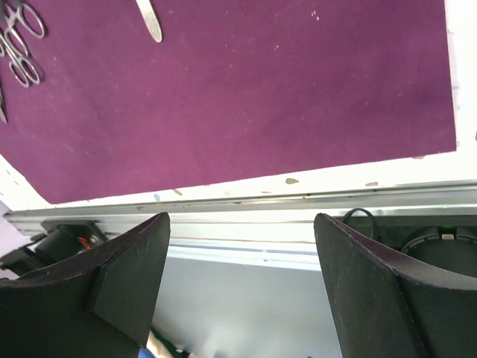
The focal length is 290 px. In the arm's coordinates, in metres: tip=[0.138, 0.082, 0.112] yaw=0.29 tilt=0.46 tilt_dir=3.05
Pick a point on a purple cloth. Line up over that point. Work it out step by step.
Purple cloth: pixel (254, 89)
Where the gripper would land: (300, 126)
Offset right in the picture ≈ -0.037 m
Offset up in the picture ≈ 0.024 m
Picture right, in the arm's axes = (cos(yaw), sin(yaw)) = (cos(0.29), sin(0.29)) = (0.958, 0.286)
Picture up, in the arm's axes = (-sin(yaw), cos(yaw)) = (-0.286, 0.958)
Move = offset right × picture right + offset up × picture up = -0.037 × (0.958, 0.286) + 0.024 × (-0.286, 0.958) = (-0.042, 0.012) m
Target = tip + move = (0.138, 0.082) + (-0.042, 0.012) = (0.096, 0.094) m
Length of the move = √((-0.042)² + 0.012²) = 0.044 m
Lined up before moving (within 0.02 m)? 0.044 ≥ 0.02, so no
